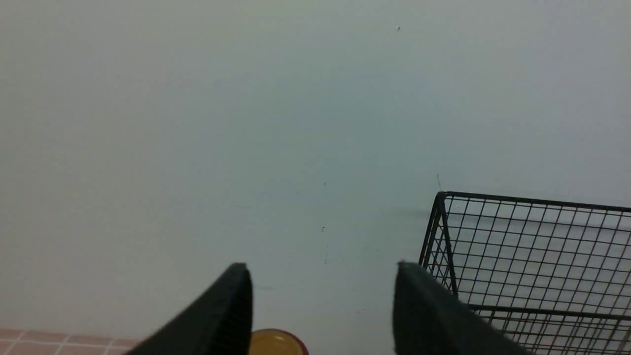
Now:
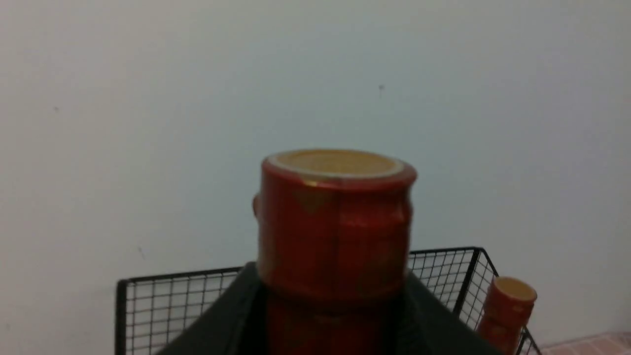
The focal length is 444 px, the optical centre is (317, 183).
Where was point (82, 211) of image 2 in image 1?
[402, 129]
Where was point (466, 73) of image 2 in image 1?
out of view
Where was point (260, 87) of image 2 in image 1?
[591, 18]
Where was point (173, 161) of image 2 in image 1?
[489, 89]
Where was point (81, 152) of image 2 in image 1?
[416, 72]
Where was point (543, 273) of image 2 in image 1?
out of view
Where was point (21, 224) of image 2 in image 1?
[355, 133]
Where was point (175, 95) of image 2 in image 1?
[508, 22]
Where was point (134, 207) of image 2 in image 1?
[444, 131]
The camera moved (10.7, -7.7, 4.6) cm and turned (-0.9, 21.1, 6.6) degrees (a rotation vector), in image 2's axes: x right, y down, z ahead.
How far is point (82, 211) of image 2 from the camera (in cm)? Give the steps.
Match in image 1: (402, 129)
Lens distortion: small
Corrected for the turn = (402, 129) rotated by (0.9, -21.1, -6.6) degrees = (230, 122)
Parallax in x = 230 - 82 = 148 px
Pixels from centre = 230 - 317 = -87 px
Depth = (focal length × move right - pixels from centre × move ahead) / parallax = (444 × 10.7 - (-87) × 4.6) / 148 = (4750.8 - (-400.2)) / 148 = 5151 / 148 = 34.8 cm
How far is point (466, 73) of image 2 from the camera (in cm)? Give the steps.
Match in image 1: out of view, so can't triangulate
Estimated depth ≈ 43.9 cm
